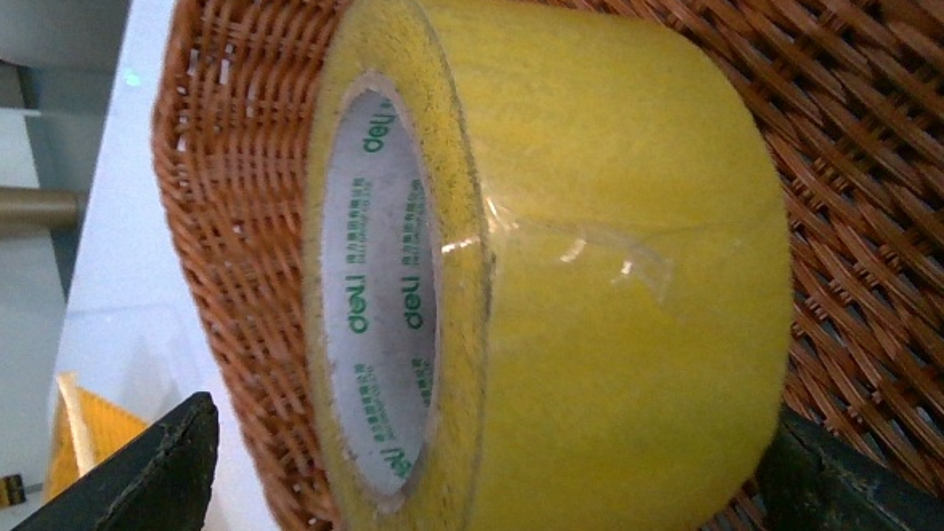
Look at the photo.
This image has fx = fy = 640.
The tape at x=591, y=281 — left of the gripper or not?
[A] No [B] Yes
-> A
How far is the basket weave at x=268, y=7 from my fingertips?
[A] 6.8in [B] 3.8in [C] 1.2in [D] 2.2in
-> A
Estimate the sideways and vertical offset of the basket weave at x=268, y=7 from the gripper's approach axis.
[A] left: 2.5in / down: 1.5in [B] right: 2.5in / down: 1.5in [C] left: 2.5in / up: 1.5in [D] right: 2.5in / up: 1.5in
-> C
